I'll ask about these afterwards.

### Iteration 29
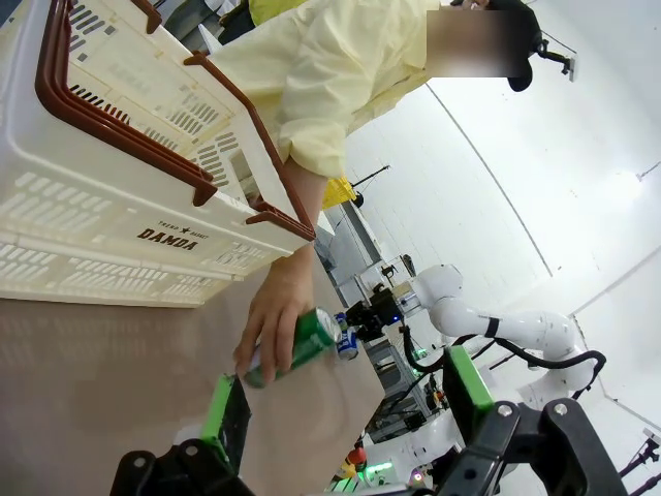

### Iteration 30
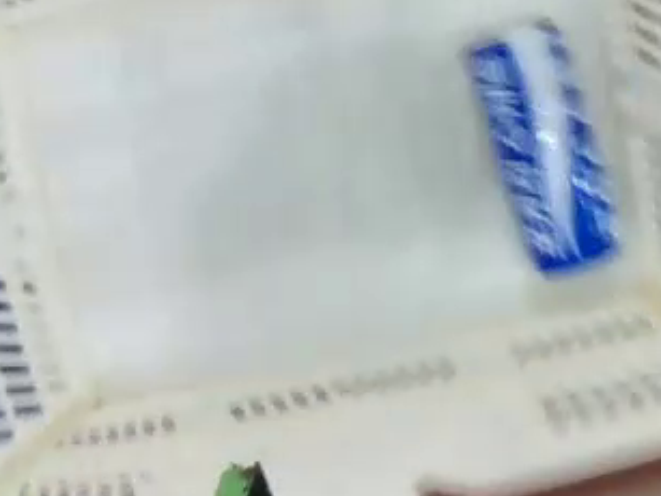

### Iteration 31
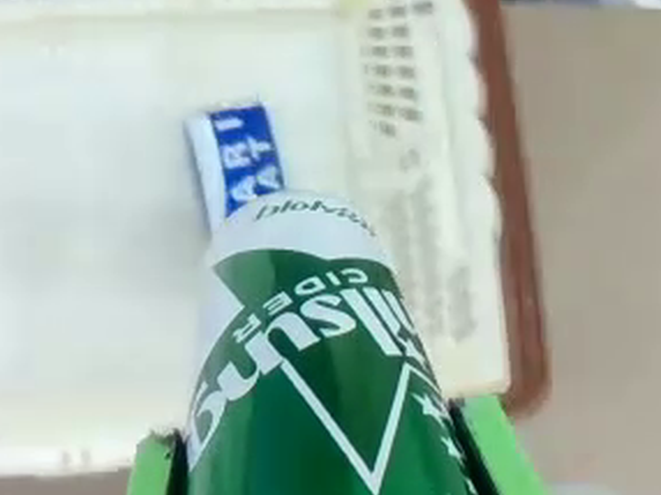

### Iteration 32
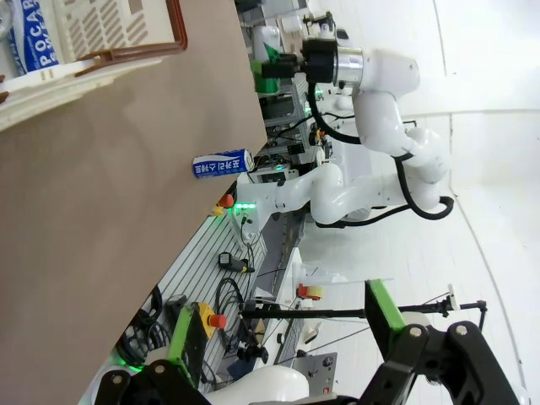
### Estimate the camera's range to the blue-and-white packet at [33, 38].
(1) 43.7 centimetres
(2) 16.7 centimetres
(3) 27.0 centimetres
3

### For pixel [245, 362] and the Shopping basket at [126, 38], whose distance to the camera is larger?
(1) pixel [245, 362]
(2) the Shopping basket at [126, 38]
1

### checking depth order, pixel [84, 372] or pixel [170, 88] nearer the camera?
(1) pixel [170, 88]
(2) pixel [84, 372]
2

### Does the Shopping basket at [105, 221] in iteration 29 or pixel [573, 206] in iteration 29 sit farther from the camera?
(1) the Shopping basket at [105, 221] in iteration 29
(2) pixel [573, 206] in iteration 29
2

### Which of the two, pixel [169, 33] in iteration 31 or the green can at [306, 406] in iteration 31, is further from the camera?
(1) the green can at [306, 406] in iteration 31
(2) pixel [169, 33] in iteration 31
2

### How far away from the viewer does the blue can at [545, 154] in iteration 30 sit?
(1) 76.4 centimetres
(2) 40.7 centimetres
2

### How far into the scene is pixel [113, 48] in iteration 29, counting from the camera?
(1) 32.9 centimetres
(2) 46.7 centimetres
1

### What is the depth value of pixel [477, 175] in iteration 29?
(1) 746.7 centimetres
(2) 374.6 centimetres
2

